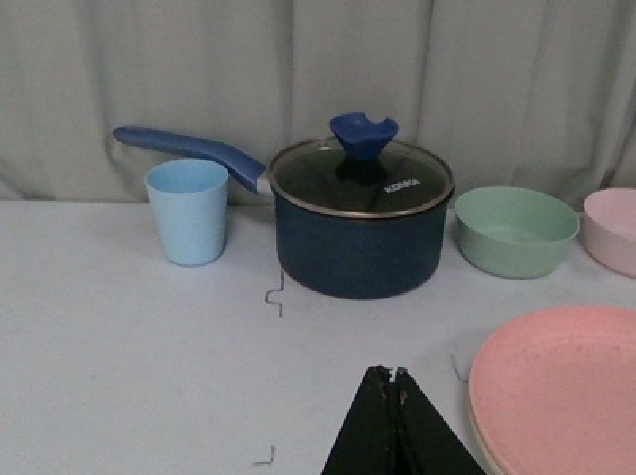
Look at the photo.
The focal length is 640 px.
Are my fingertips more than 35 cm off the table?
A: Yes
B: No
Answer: B: No
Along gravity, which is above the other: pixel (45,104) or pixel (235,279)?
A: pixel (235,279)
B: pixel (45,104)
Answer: B: pixel (45,104)
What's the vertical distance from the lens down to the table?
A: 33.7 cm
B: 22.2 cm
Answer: A: 33.7 cm
